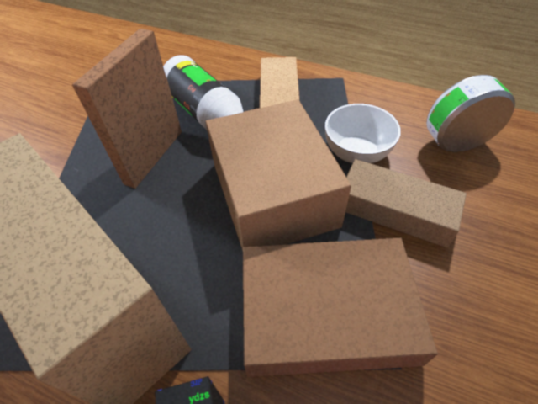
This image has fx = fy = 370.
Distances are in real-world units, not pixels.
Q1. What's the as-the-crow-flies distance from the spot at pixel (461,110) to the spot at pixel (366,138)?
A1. 10.7 cm

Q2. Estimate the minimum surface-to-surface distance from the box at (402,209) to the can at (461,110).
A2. 6.8 cm

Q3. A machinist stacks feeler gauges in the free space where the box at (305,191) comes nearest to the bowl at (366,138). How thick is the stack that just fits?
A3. 2.4 cm

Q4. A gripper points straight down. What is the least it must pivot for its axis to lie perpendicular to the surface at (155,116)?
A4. 90°

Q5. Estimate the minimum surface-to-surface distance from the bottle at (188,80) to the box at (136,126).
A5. 1.6 cm

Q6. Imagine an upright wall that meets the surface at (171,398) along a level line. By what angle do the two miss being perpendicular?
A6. 0°

